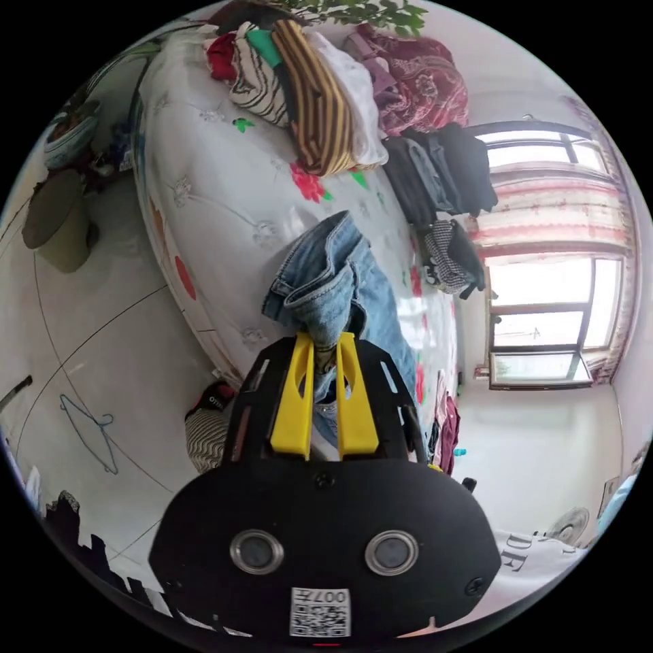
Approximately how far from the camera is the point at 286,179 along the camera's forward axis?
0.669 ft

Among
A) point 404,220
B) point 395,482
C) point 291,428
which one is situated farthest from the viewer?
point 404,220

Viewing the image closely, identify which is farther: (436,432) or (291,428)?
(436,432)

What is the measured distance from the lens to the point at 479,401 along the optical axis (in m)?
1.956

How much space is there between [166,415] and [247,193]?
0.919 meters

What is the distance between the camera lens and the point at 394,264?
48.0 centimetres

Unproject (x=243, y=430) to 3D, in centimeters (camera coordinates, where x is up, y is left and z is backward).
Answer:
(-3.8, 3.3, -6.3)

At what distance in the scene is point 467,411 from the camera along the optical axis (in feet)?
6.423

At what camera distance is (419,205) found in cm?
58.5

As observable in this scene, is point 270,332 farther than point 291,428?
Yes

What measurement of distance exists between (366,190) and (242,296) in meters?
0.408

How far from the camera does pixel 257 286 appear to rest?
188mm

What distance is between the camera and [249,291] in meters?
0.186

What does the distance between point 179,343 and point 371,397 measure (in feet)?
3.009

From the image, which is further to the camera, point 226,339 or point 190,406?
point 190,406

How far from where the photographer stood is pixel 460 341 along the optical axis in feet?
6.642

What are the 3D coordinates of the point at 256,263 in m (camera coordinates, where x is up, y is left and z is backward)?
(0.071, 0.077, -0.183)

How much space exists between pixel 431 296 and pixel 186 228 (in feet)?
3.103

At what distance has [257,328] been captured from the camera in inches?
7.91

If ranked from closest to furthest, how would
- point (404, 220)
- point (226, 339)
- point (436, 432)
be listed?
point (226, 339), point (404, 220), point (436, 432)

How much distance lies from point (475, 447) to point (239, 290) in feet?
8.434

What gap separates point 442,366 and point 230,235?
122.6 cm

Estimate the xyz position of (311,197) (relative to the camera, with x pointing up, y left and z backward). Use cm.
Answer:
(19.9, 2.8, -24.3)
